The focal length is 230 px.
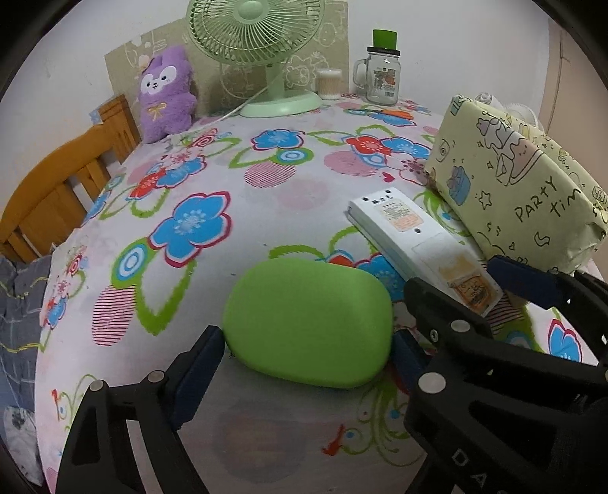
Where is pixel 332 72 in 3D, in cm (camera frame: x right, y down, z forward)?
(5.7, -42.5, 38.3)

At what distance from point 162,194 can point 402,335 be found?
0.27 metres

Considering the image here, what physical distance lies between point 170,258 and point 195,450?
0.14 m

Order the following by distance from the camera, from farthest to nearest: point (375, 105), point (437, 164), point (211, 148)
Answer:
point (375, 105)
point (211, 148)
point (437, 164)

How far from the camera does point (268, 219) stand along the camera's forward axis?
183 millimetres

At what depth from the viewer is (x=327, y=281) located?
0.12 meters

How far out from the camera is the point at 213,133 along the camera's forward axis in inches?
13.25

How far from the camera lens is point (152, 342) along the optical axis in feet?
0.40

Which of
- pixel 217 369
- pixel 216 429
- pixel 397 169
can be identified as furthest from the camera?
pixel 397 169

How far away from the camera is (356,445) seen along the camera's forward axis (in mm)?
87

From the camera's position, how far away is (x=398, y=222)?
147 mm

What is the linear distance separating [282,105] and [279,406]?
445 millimetres

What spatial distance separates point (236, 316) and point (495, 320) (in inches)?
6.42

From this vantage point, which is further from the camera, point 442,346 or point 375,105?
point 375,105

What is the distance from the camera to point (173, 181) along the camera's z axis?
24.4 centimetres

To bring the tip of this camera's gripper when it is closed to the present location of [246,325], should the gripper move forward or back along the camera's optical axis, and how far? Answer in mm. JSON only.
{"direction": "back", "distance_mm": 19}

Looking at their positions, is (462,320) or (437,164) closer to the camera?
(462,320)

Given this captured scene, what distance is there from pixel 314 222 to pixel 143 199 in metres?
0.22

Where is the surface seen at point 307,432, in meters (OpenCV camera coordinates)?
(0.000, 0.081, 0.093)

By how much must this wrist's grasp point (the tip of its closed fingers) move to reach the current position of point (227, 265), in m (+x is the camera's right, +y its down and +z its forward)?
(-0.055, -0.035, 0.026)

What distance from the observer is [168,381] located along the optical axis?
0.217 feet

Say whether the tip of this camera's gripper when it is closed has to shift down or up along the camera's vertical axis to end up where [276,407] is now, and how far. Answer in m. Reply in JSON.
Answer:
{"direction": "down", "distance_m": 0.037}

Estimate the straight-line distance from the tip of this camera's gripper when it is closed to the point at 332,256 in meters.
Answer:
0.05

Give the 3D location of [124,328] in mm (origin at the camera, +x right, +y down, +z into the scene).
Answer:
(-133, 46, 128)

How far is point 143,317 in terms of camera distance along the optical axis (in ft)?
0.44

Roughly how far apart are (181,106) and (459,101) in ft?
1.55

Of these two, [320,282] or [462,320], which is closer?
[462,320]
